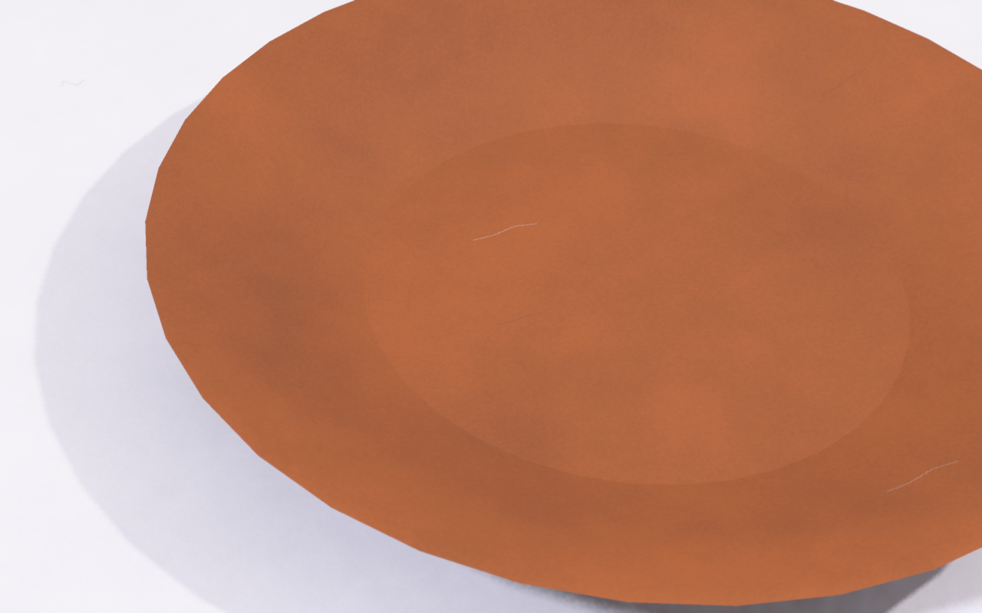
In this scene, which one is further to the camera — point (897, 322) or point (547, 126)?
point (547, 126)

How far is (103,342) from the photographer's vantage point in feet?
1.213

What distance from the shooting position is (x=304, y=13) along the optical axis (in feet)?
1.541

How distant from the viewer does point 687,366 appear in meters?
0.367

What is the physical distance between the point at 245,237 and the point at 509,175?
71 millimetres

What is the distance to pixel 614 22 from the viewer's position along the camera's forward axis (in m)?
0.444

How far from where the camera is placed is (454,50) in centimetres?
43.3

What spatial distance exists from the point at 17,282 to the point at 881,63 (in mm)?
214

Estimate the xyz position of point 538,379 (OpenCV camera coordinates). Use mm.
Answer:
(10, 15, 362)

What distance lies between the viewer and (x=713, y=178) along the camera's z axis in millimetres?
416

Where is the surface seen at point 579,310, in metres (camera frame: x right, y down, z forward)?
(0.019, 0.001, 0.378)

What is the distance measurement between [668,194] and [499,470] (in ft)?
0.334

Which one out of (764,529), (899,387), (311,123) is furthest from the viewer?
(311,123)

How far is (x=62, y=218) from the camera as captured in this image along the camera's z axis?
400 millimetres

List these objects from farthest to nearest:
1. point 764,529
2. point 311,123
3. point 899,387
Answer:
point 311,123
point 899,387
point 764,529

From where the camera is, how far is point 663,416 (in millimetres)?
355

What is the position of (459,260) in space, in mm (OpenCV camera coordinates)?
(-7, -10, 389)

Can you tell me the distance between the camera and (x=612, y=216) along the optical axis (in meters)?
0.404

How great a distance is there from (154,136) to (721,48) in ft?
0.472

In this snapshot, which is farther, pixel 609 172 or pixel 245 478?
pixel 609 172

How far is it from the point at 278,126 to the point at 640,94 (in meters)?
0.094
